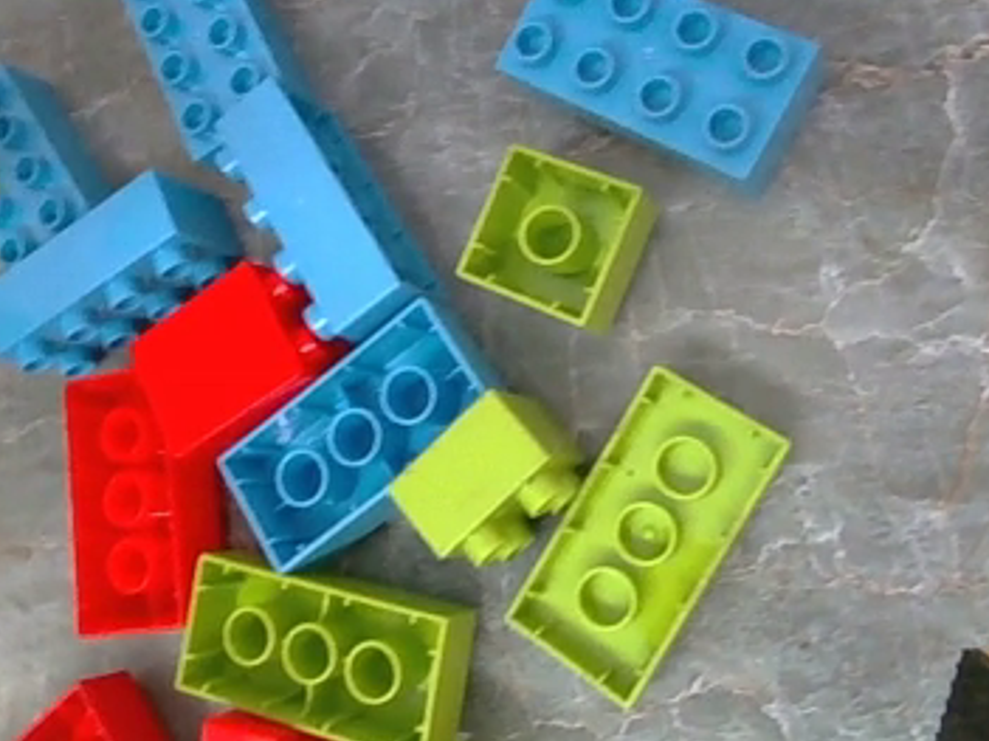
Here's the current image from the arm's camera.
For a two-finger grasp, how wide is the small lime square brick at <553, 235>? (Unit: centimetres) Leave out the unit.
3.6
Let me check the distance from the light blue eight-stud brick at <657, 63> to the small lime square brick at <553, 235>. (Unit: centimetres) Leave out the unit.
4.3
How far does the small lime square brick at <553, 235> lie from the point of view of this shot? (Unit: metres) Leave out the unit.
0.247
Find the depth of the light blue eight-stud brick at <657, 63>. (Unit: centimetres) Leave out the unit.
23.7
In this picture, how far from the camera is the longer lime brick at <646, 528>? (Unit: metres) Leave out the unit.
0.234
